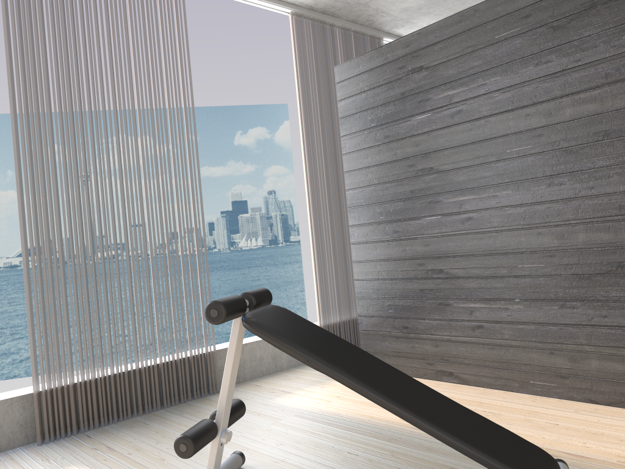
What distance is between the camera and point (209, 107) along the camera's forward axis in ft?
107

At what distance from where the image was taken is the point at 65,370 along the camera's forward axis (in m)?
2.93

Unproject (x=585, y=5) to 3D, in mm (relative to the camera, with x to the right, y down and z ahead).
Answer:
(1300, -1091, 2575)

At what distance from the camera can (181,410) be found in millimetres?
3200

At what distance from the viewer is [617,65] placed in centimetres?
249

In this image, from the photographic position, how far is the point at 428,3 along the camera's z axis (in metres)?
4.40

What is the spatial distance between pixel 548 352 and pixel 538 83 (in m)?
1.39

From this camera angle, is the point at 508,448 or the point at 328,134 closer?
the point at 508,448

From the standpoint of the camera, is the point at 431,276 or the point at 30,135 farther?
the point at 431,276

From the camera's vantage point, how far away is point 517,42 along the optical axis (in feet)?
9.28

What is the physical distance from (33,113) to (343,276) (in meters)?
2.49

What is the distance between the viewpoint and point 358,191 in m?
3.72

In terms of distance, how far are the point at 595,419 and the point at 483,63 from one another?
188 cm

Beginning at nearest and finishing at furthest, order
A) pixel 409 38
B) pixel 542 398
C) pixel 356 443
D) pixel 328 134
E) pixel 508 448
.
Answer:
pixel 508 448 → pixel 356 443 → pixel 542 398 → pixel 409 38 → pixel 328 134

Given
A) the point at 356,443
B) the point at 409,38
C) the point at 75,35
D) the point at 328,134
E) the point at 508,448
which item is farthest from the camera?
the point at 328,134

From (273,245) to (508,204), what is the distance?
3039 centimetres

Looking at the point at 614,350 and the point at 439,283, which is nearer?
the point at 614,350

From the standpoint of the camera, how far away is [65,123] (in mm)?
3010

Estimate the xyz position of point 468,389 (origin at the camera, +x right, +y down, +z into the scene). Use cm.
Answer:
(89, 88, 308)

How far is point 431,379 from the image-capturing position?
3358 mm

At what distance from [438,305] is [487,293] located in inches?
13.5

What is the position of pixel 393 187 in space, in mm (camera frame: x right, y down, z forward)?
(522, -305, 3493)

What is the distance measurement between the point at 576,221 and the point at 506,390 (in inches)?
39.5
